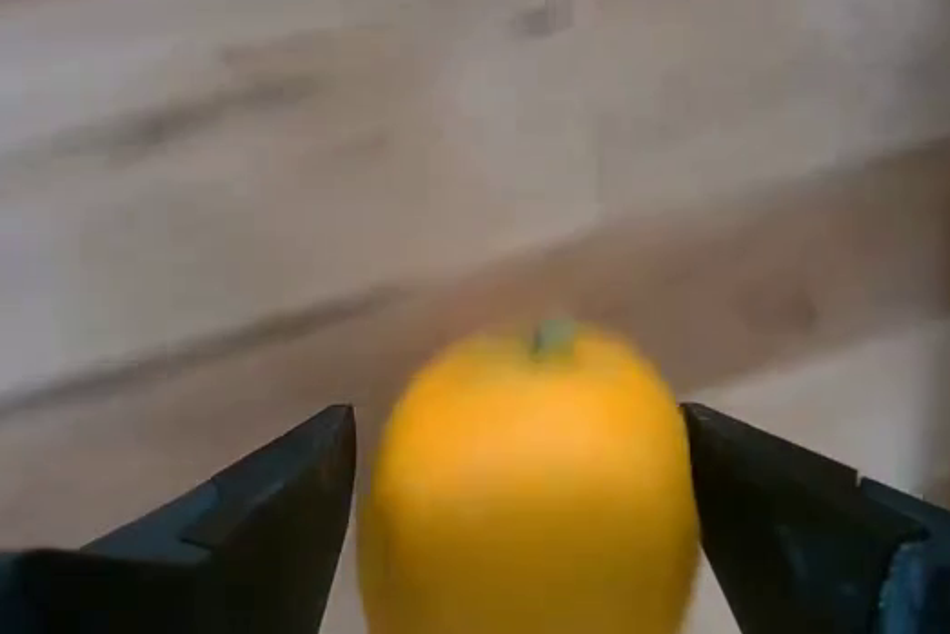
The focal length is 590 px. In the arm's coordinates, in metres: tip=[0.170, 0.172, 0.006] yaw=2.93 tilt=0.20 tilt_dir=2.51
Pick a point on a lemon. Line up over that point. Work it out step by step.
Lemon: at (405, 491)
Going straight down, the gripper lands at: (524, 428)
Error right in the picture ≈ -0.023 m
Error up in the picture ≈ 0.004 m
Picture right, in the arm's axes = (cos(yaw), sin(yaw)) = (cos(2.93), sin(2.93)) = (-0.978, 0.210)
Picture up, in the arm's axes = (-sin(yaw), cos(yaw)) = (-0.210, -0.978)
Move = error right · picture right + error up · picture up = -0.023 · (-0.978, 0.210) + 0.004 · (-0.210, -0.978) = (0.022, -0.009) m
New position = tip + move = (0.170, 0.172) + (0.022, -0.009) = (0.192, 0.163) m
Length of the move = √(0.022² + (-0.009)²) = 0.024 m
Lined up before moving (within 0.02 m)? 0.024 ≥ 0.02, so no
